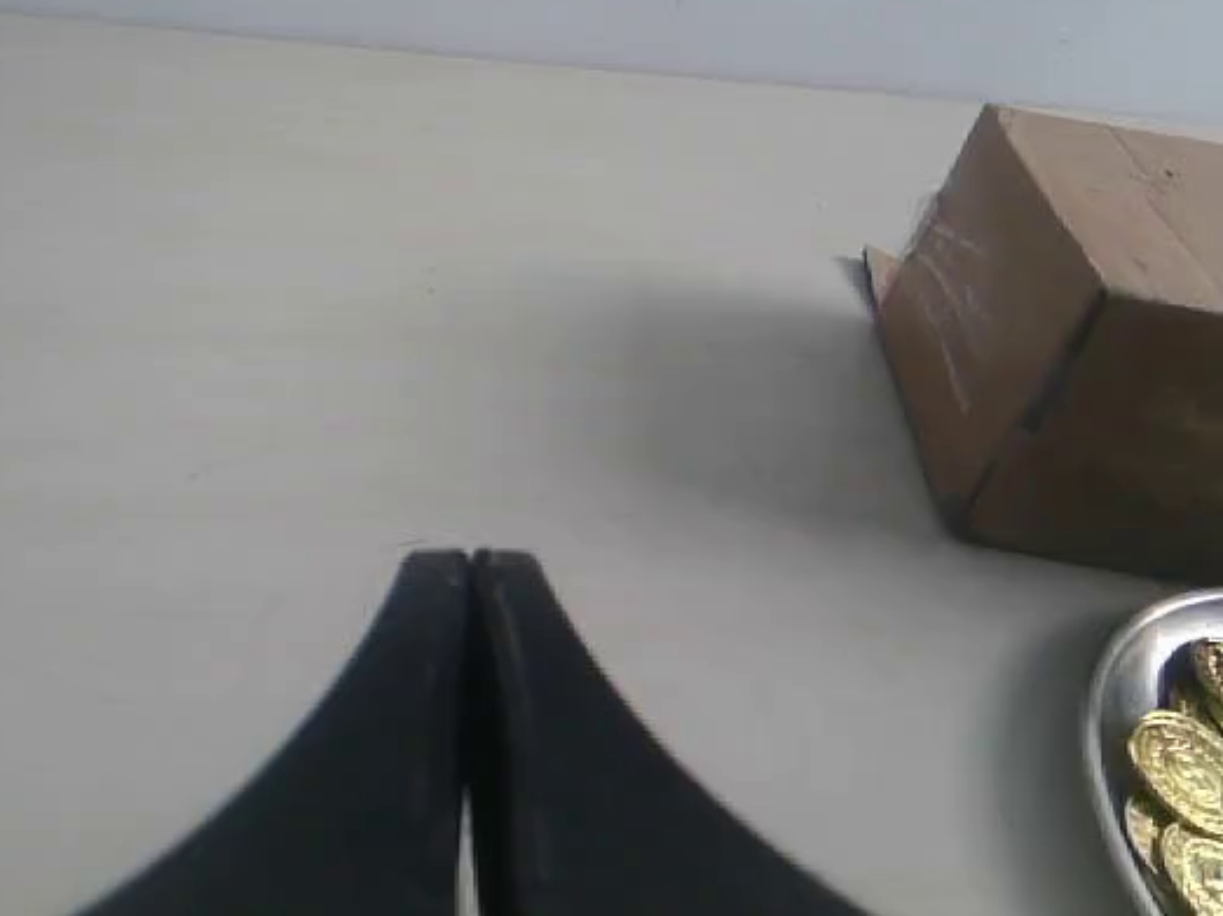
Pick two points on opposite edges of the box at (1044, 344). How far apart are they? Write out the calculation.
Actual size ≈ 16.6 cm
Opposite edges: (1044, 115), (1044, 556)
Apparent size = 556 - 115 = 441 px
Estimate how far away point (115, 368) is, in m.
0.414
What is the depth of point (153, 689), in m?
0.310
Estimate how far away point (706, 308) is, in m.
0.501
